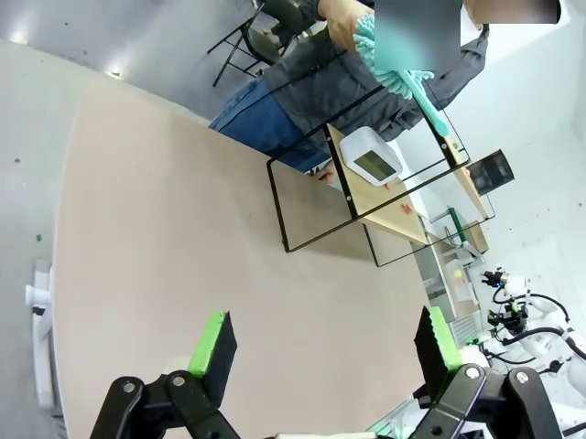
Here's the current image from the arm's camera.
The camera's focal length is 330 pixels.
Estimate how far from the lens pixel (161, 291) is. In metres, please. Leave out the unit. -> 0.38
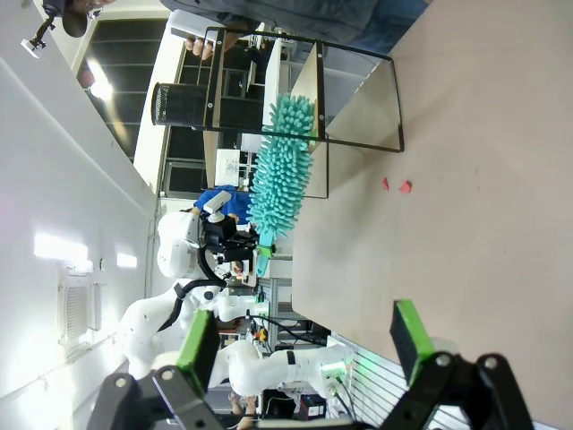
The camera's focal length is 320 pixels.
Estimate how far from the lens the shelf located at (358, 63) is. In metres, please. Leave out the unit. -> 2.12
